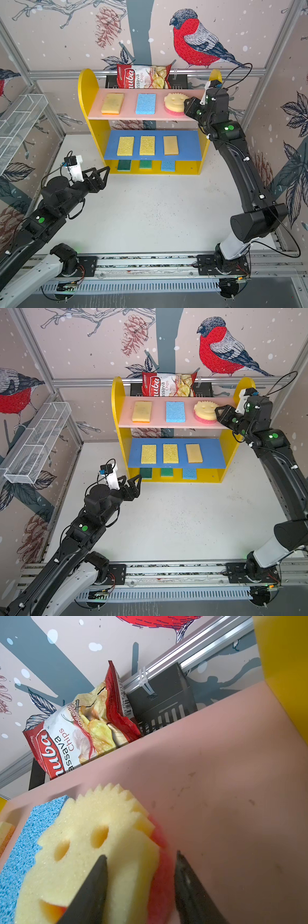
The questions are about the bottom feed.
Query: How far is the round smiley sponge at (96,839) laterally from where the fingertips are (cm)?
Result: 2.9 cm left
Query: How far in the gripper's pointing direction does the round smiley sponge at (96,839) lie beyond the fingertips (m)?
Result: approximately 0.019 m
